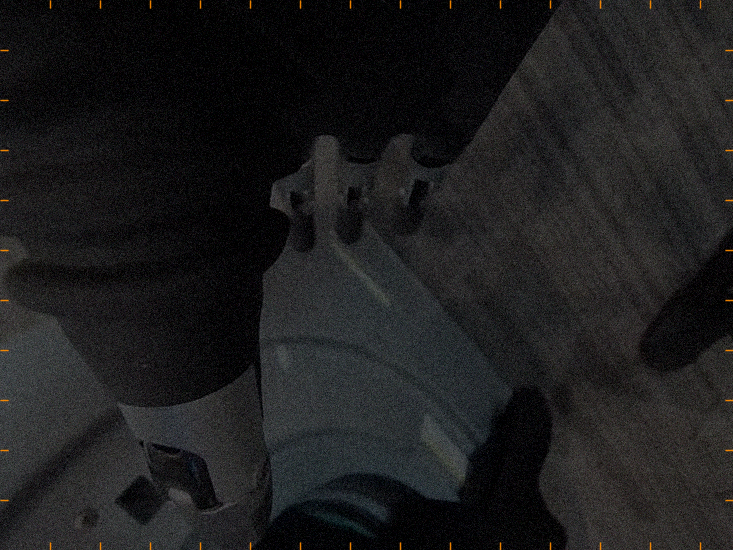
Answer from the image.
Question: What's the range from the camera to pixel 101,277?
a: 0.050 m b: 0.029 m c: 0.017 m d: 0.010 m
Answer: a

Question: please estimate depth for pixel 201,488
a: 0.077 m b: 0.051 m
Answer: a

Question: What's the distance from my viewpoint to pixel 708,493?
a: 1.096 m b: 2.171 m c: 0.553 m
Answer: c

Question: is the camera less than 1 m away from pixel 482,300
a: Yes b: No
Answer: a

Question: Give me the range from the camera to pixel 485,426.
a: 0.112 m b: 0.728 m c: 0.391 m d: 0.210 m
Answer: c

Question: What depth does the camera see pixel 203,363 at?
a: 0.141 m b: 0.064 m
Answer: b

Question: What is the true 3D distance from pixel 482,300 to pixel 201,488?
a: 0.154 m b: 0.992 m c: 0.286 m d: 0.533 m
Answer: d

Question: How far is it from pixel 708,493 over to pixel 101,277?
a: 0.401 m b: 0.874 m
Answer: b

